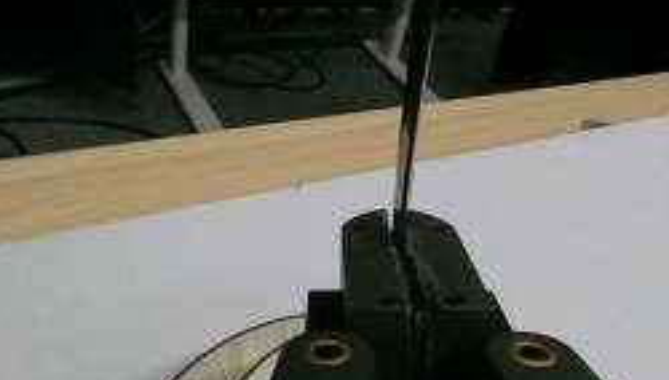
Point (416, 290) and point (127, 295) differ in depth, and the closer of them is point (416, 290).
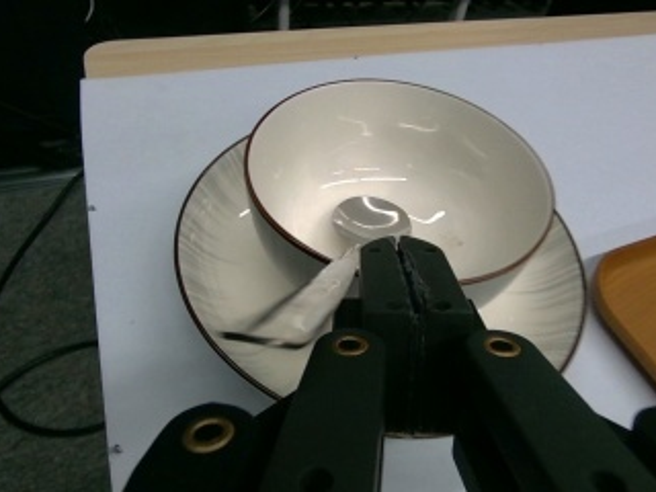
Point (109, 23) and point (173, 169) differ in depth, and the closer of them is point (173, 169).
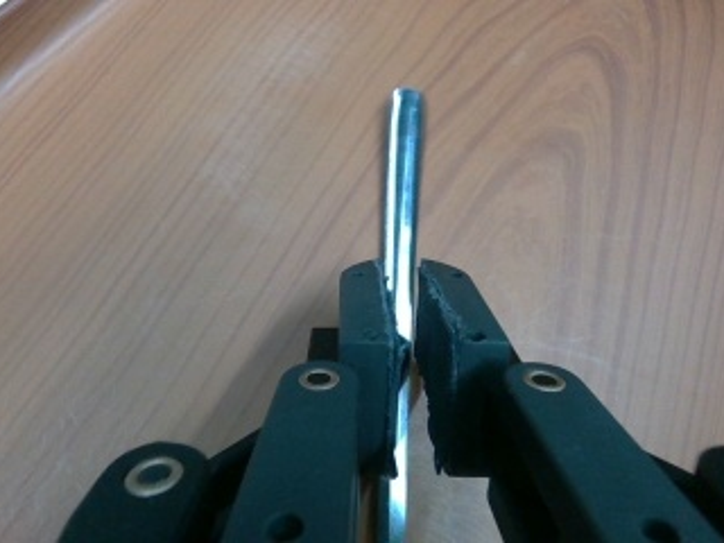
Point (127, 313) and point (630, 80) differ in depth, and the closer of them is point (127, 313).
